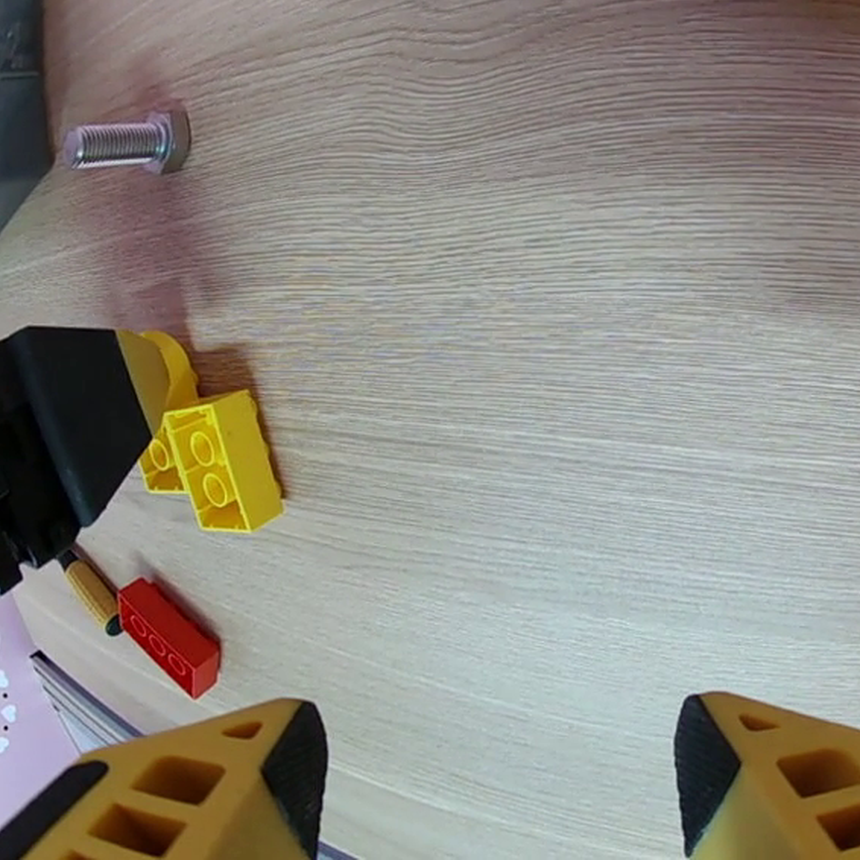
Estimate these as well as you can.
move needed by the fingertips to reach the silver bolt, gripper frame
a) right 12.5 centimeters, then up 8.3 centimeters, then forward 16.1 centimeters
b) left 12.5 centimeters, then down 8.3 centimeters, then forward 16.1 centimeters
c) right 12.5 centimeters, then down 8.3 centimeters, then forward 16.1 centimeters
d) left 12.5 centimeters, then up 8.3 centimeters, then forward 16.1 centimeters
d
